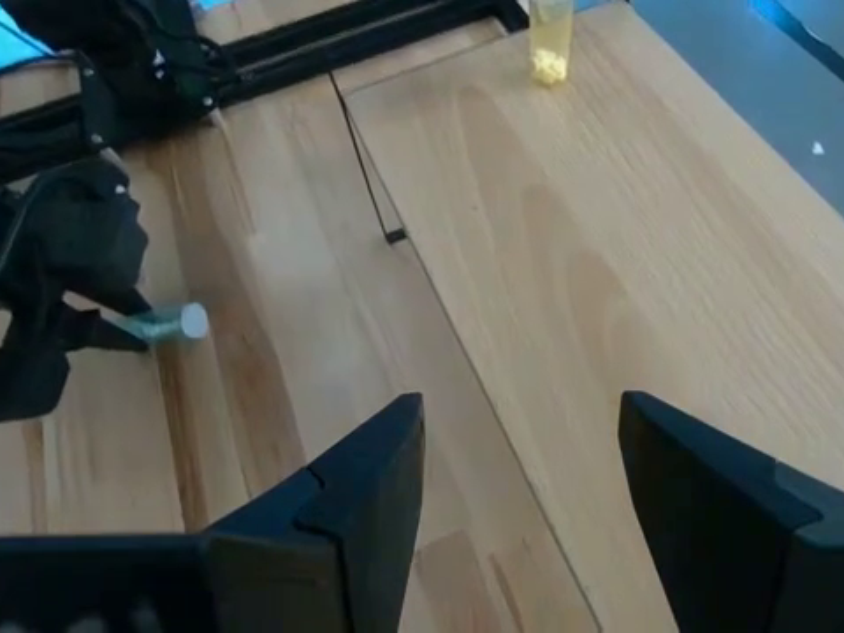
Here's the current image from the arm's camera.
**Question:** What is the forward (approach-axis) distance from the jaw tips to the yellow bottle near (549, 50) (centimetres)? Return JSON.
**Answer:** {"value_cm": 26.1}

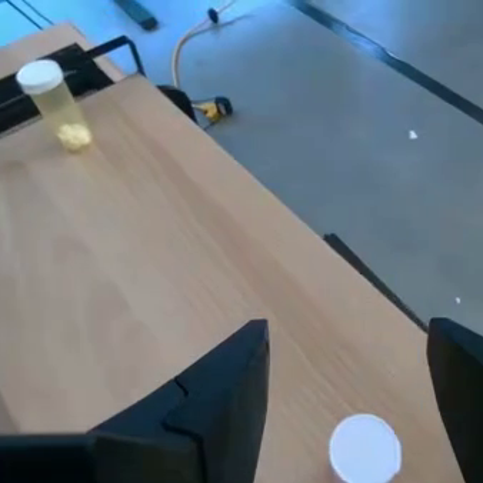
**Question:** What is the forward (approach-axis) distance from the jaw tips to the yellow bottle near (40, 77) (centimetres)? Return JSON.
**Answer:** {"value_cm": 22.5}

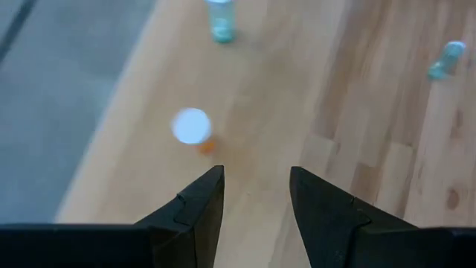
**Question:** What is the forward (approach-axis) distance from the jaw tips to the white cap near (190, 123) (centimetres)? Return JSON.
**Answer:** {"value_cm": 6.8}

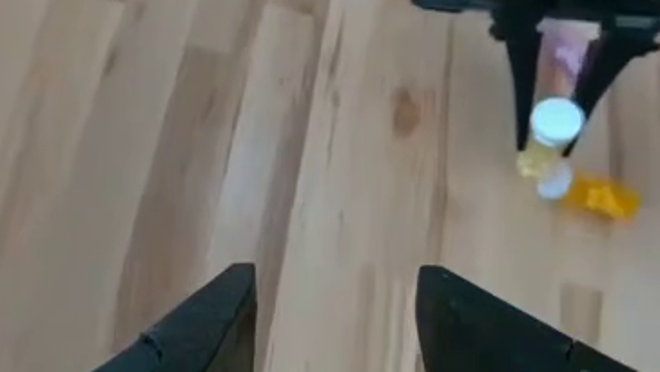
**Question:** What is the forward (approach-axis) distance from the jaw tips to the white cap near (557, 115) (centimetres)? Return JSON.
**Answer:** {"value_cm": 24.6}

